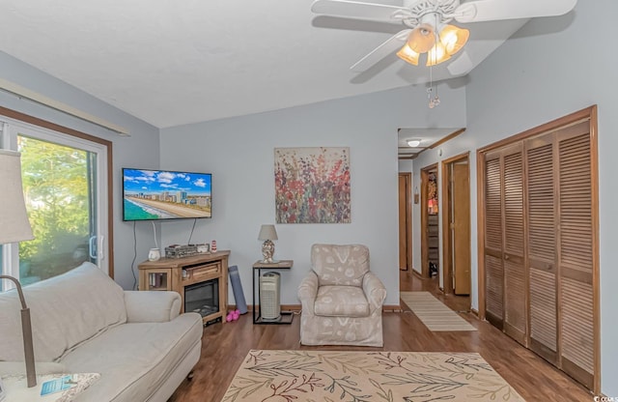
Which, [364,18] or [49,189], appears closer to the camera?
[364,18]

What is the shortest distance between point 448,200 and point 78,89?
4.71m

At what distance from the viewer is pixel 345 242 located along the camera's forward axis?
4.25m

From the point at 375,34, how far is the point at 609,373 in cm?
288

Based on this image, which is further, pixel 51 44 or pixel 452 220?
pixel 452 220

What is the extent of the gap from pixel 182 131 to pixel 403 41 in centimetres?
320

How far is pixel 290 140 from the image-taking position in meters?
4.27

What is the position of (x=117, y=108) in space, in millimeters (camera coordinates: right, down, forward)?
(-1991, -958, 3463)

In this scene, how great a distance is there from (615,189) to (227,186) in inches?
146

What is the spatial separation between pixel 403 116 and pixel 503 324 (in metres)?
2.61

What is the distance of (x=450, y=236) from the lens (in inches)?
198

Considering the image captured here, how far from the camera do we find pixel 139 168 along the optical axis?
383 centimetres

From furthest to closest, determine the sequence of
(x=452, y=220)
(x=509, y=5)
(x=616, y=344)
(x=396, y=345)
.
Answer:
(x=452, y=220) → (x=396, y=345) → (x=616, y=344) → (x=509, y=5)

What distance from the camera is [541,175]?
2.84 m

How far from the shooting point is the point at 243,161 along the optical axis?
14.1 feet

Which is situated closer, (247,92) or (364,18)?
(364,18)

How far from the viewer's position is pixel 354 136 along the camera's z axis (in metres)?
4.25

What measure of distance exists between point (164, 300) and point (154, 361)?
0.74 meters

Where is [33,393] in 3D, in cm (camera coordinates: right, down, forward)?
(-108, 76, 131)

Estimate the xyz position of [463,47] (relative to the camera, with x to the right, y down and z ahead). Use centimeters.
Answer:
(97, -97, 211)

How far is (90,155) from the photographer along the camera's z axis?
3.20 metres

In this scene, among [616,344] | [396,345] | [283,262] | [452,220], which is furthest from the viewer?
[452,220]

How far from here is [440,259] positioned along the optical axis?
5.21 metres
